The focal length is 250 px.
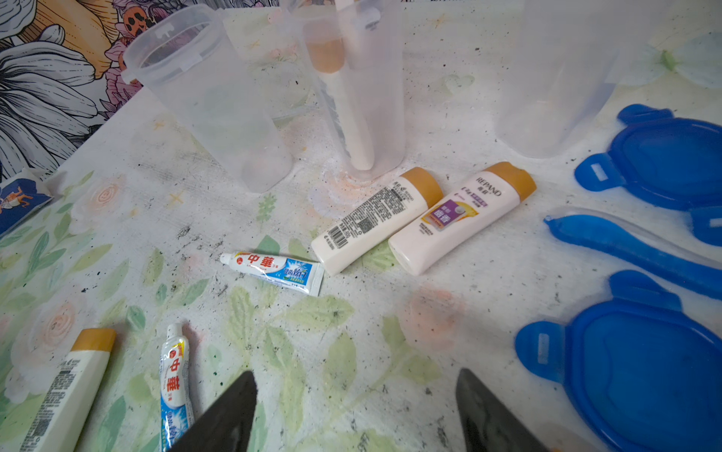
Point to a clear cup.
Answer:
(353, 97)

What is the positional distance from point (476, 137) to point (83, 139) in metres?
0.720

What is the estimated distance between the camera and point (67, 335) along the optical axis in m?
0.269

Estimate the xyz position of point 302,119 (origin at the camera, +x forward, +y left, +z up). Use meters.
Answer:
(0.332, 0.068, 0.143)

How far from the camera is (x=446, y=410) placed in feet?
0.538

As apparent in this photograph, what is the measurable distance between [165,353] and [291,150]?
9.04 inches

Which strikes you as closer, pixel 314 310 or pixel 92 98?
pixel 314 310

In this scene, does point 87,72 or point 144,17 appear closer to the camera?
point 87,72

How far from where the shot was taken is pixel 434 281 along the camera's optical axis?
0.661ft

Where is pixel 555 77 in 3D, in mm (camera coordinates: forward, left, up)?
(174, -138, 102)

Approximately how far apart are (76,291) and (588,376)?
19.09 inches

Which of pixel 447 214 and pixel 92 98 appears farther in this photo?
pixel 92 98

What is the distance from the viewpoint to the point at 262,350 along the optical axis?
0.689 ft

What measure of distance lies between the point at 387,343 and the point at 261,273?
0.408ft

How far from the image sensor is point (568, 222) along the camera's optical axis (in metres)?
0.186

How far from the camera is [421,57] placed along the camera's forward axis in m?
0.331

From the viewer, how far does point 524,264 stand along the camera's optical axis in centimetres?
19.1

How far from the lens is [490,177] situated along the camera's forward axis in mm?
203
